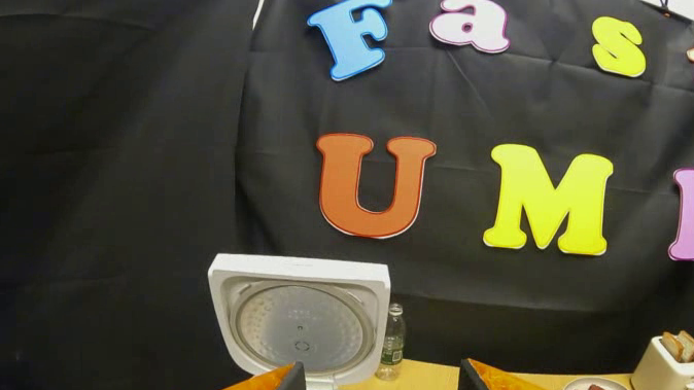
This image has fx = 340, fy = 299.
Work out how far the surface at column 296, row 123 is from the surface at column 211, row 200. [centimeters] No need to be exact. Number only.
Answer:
33
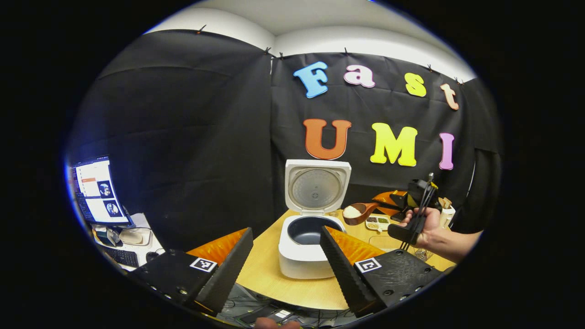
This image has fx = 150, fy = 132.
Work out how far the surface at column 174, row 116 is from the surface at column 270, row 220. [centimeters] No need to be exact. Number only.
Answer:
101
